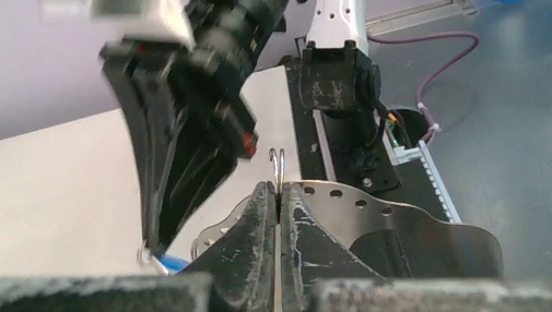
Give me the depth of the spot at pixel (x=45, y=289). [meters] about 0.035 m
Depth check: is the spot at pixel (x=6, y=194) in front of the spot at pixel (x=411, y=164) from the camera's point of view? nope
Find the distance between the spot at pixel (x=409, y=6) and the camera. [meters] about 0.827 m
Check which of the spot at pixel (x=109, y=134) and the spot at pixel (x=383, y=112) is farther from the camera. the spot at pixel (x=109, y=134)
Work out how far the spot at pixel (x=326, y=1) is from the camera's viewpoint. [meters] about 0.517 m
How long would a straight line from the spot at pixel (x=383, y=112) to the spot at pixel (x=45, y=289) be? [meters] about 0.603 m
